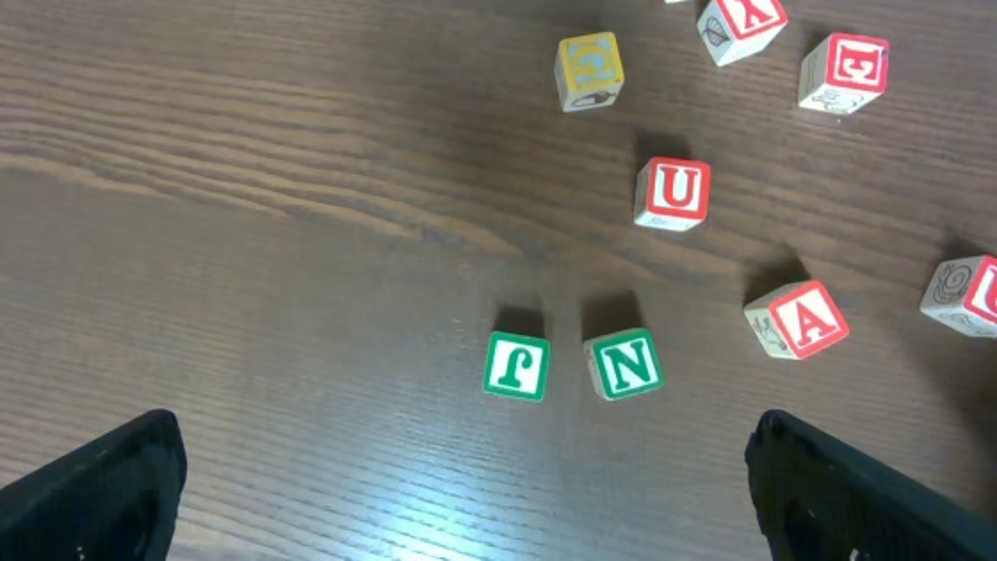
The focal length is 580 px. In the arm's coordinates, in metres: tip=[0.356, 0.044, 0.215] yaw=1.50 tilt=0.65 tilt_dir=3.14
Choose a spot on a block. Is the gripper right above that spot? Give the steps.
Block: pixel (976, 291)
Where the gripper would land: (477, 382)
Error right in the image ≈ 0.242 m
Error up in the image ≈ 0.046 m
Image right, in the arm's axes = (cos(yaw), sin(yaw)) = (cos(1.50), sin(1.50)) = (0.071, 0.997)
Image up, in the arm's axes = (-sin(yaw), cos(yaw)) = (-0.997, 0.071)
Move = error right * image right + error up * image up = 0.242 * (0.071, 0.997) + 0.046 * (-0.997, 0.071) = (-0.029, 0.245) m
Goal = tip + move = (0.356, 0.044) + (-0.029, 0.245) = (0.327, 0.289) m
Distance to move = sqrt((-0.029)^2 + 0.245^2) = 0.247 m
Lined up (within 0.02 m)? 0.247 >= 0.02, so no
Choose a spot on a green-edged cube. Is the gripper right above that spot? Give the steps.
Green-edged cube: pixel (517, 353)
Where the gripper would land: (477, 382)
Error right in the image ≈ 0.020 m
Error up in the image ≈ 0.015 m
Image right, in the arm's axes = (cos(yaw), sin(yaw)) = (cos(1.50), sin(1.50)) = (0.071, 0.997)
Image up, in the arm's axes = (-sin(yaw), cos(yaw)) = (-0.997, 0.071)
Move = error right * image right + error up * image up = 0.020 * (0.071, 0.997) + 0.015 * (-0.997, 0.071) = (-0.014, 0.021) m
Goal = tip + move = (0.356, 0.044) + (-0.014, 0.021) = (0.342, 0.065) m
Distance to move = sqrt((-0.014)^2 + 0.021^2) = 0.025 m
Lined up (within 0.02 m)? 0.025 >= 0.02, so no
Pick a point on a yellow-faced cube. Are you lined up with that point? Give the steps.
Yellow-faced cube: pixel (588, 63)
Where the gripper would land: (477, 382)
Error right in the image ≈ 0.060 m
Error up in the image ≈ 0.170 m
Image right, in the arm's axes = (cos(yaw), sin(yaw)) = (cos(1.50), sin(1.50)) = (0.071, 0.997)
Image up, in the arm's axes = (-sin(yaw), cos(yaw)) = (-0.997, 0.071)
Move = error right * image right + error up * image up = 0.060 * (0.071, 0.997) + 0.170 * (-0.997, 0.071) = (-0.165, 0.072) m
Goal = tip + move = (0.356, 0.044) + (-0.165, 0.072) = (0.191, 0.116) m
Distance to move = sqrt((-0.165)^2 + 0.072^2) = 0.180 m
Lined up (within 0.02 m)? 0.180 >= 0.02, so no
